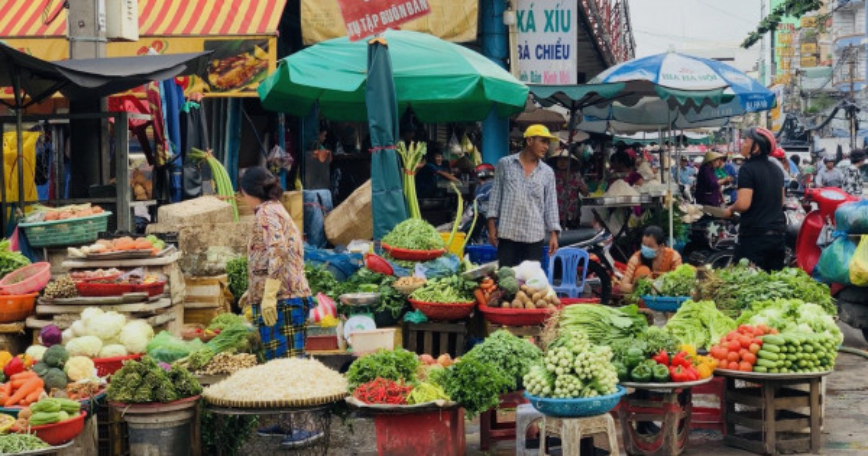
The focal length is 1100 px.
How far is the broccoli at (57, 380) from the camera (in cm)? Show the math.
Edges: (43, 379), (68, 379)
Real size ≈ 16.9 cm
Apparent size = 68 − 43 = 25 px
Depth = focal length × real size ÷ apparent size = 1100 × 16.9 ÷ 25 = 743.6 cm
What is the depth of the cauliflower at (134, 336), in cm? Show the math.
Edges: (119, 335), (154, 335)
Real size ≈ 26.4 cm
Apparent size = 154 − 119 = 35 px
Depth = focal length × real size ÷ apparent size = 1100 × 26.4 ÷ 35 = 829.7 cm
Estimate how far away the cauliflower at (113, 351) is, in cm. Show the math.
Edges: (98, 355), (127, 351)
Real size ≈ 21.4 cm
Apparent size = √((127 − 98)² + (355 − 351)²) = 29 px
Depth = focal length × real size ÷ apparent size = 1100 × 21.4 ÷ 29 = 811.7 cm
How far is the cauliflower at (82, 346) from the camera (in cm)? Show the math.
Edges: (65, 344), (102, 347)
Real size ≈ 27.3 cm
Apparent size = √((102 − 65)² + (347 − 344)²) = 37 px
Depth = focal length × real size ÷ apparent size = 1100 × 27.3 ÷ 37 = 811.6 cm
